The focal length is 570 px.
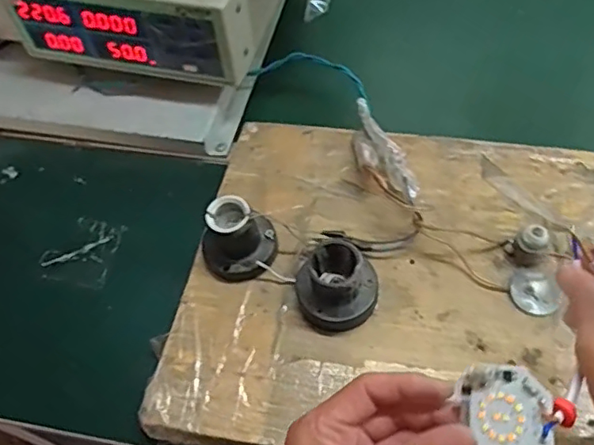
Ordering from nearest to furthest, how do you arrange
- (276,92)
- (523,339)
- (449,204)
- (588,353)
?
(588,353) → (523,339) → (449,204) → (276,92)

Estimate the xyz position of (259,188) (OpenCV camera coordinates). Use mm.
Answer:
(-32, -29, 485)

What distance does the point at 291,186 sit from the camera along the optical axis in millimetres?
482

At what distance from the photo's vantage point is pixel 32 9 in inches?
19.50

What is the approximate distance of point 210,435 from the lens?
14.85 inches

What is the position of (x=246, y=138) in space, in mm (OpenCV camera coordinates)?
(-45, -76, 511)

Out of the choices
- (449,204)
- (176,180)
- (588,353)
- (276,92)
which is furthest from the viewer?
(276,92)

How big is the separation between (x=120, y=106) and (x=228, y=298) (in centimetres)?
23.2

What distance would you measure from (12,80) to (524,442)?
0.548m

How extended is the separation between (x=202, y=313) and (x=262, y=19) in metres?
0.290

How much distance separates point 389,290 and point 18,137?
0.385 metres

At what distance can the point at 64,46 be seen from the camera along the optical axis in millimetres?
525

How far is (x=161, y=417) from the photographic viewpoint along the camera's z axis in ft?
1.264

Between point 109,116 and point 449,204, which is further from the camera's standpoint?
point 109,116

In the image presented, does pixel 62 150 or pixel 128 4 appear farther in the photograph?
pixel 62 150

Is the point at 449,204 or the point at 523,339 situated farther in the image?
the point at 449,204

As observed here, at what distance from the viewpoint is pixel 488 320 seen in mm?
396

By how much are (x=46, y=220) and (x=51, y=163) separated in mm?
69

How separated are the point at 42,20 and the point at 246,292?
304mm

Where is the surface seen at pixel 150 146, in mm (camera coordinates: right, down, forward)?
(-133, -69, 524)

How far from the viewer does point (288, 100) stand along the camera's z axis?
25.54 inches

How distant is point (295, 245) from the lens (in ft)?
1.457

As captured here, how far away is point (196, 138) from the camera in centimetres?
50.5
